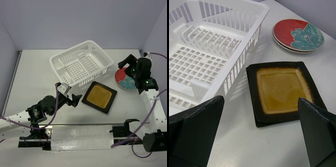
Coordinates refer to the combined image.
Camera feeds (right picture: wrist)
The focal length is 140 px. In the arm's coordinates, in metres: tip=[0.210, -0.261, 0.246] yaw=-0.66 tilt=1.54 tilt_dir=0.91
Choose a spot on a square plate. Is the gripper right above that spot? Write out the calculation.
Square plate: at (280, 89)
Spot straight below the gripper: (250, 148)
Offset right in the picture ≈ 0.080 m
Offset up in the picture ≈ 0.167 m
Picture right, in the arm's axes = (cos(yaw), sin(yaw)) = (cos(-0.66), sin(-0.66)) = (0.790, -0.613)
Picture up, in the arm's axes = (-sin(yaw), cos(yaw)) = (0.613, 0.790)
Move = offset right × picture right + offset up × picture up = 0.080 × (0.790, -0.613) + 0.167 × (0.613, 0.790) = (0.166, 0.083) m
New position = tip + move = (0.210, -0.261) + (0.166, 0.083) = (0.376, -0.178) m
Distance to move = √(0.166² + 0.083²) = 0.186 m
Lined up (within 0.02 m)? 0.186 ≥ 0.02, so no
